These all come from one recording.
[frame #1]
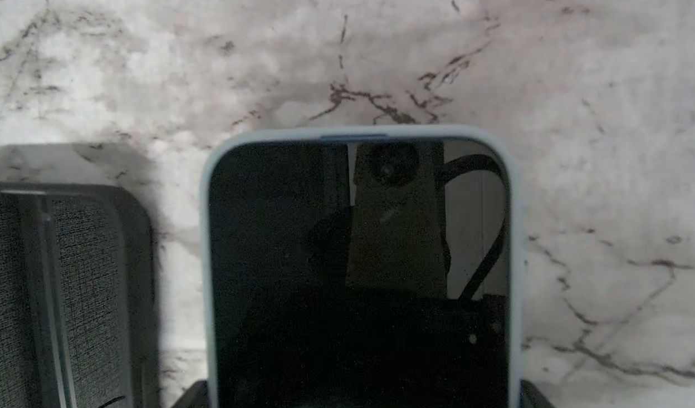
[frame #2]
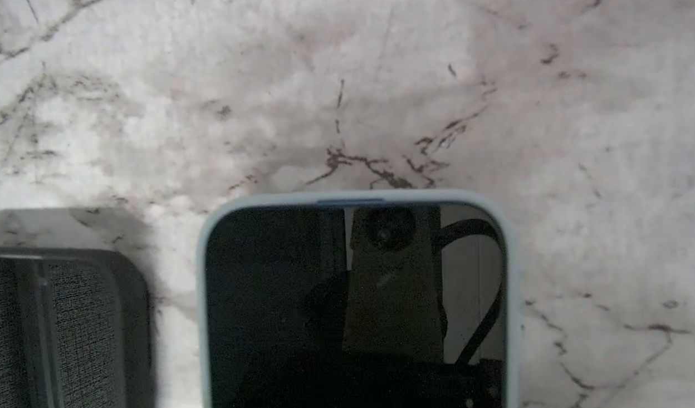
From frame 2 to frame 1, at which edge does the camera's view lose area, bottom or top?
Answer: top
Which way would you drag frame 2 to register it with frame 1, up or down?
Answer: up
